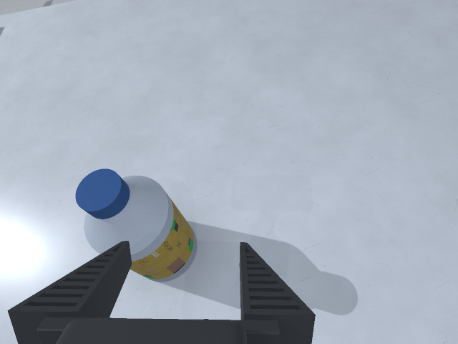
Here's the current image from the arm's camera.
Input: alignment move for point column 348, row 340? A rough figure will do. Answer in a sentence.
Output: Depth aside, aligning with point column 348, row 340 needs a move of 5 in to the right and 4 in down.
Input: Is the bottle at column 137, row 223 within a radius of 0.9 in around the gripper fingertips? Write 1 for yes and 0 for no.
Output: 0
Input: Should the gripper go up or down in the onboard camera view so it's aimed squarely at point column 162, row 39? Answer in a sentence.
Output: To point right at point column 162, row 39, the image-frame shift for the gripper is up.
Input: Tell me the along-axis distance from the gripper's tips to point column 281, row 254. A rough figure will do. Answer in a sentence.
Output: Along where the gripper points, the separation between its tips and point column 281, row 254 is 4 in.
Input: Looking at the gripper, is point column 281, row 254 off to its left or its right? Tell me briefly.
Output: Point column 281, row 254 is positioned to the gripper's right.
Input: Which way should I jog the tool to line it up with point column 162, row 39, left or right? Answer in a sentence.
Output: For alignment with point column 162, row 39, the direction of travel is left.
